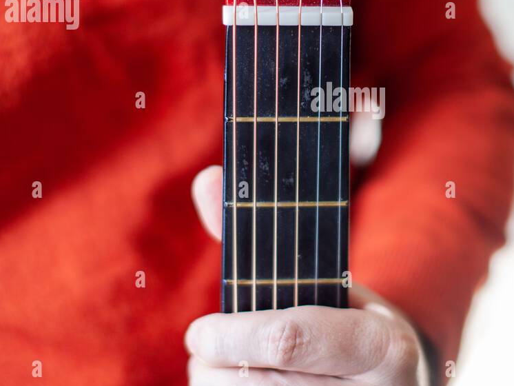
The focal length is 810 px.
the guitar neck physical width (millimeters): 46
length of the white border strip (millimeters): 48
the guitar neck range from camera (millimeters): 304
